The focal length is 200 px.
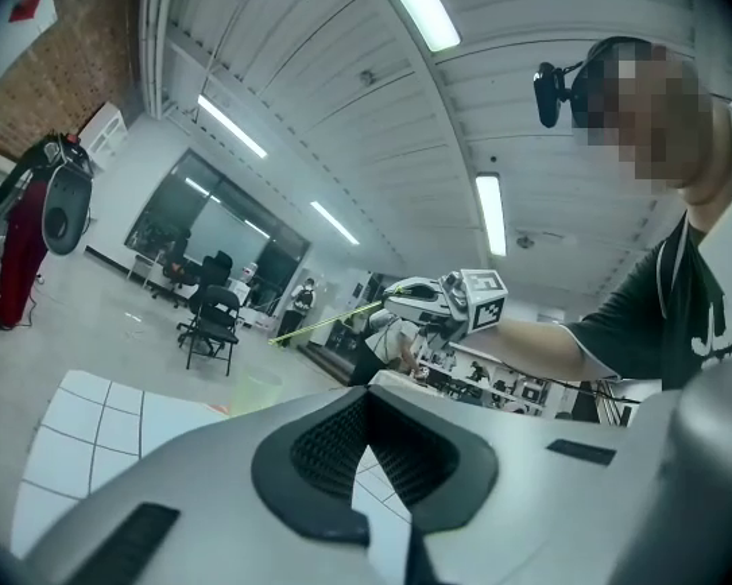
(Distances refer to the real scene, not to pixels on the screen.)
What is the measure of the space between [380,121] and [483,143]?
1019 mm

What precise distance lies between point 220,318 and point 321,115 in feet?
8.598

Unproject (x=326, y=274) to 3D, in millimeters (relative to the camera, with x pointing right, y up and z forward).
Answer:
(-1008, 471, 5148)

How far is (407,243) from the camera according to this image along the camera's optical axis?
3806 mm

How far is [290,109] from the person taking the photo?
184.9cm

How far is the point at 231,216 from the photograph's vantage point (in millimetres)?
3610

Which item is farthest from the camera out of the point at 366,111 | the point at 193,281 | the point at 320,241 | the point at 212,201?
the point at 320,241

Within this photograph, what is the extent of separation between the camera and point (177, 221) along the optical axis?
9.345 feet

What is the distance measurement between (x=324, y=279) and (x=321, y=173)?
2777 mm

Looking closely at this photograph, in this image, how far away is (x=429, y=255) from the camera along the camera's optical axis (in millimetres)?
3883

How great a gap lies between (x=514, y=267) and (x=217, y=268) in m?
4.333

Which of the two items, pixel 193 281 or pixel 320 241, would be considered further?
pixel 320 241

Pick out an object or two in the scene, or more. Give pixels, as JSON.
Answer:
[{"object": "stick", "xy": [320, 324]}]

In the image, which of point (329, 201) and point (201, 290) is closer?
point (201, 290)

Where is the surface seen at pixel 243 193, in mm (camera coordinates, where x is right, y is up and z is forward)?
(-2624, 2123, 3675)

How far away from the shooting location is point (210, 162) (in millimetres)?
2978

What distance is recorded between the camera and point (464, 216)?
8.031ft

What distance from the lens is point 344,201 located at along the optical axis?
10.355ft
